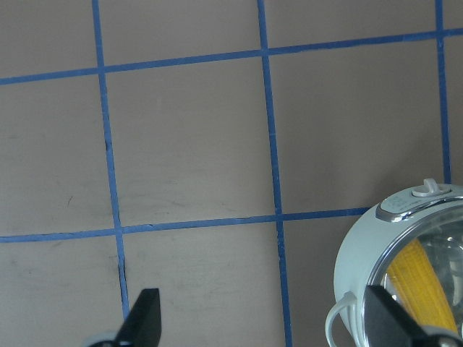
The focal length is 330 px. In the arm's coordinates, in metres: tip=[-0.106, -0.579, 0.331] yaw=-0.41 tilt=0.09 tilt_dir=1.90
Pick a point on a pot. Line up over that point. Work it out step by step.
Pot: at (362, 253)
Spot straight below the gripper: (256, 205)
Offset right in the picture ≈ 0.121 m
Offset up in the picture ≈ -0.042 m
Picture right, in the arm's axes = (cos(yaw), sin(yaw)) = (cos(-0.41), sin(-0.41)) = (0.917, -0.399)
Picture up, in the arm's axes = (-sin(yaw), cos(yaw)) = (0.399, 0.917)
Move = offset right × picture right + offset up × picture up = 0.121 × (0.917, -0.399) + (-0.042) × (0.399, 0.917) = (0.094, -0.087) m
Goal = tip + move = (-0.106, -0.579) + (0.094, -0.087) = (-0.012, -0.666) m
Distance to move = √(0.094² + (-0.087)²) = 0.128 m
Lined up to begin with (within 0.02 m)? 0.128 ≥ 0.02, so no
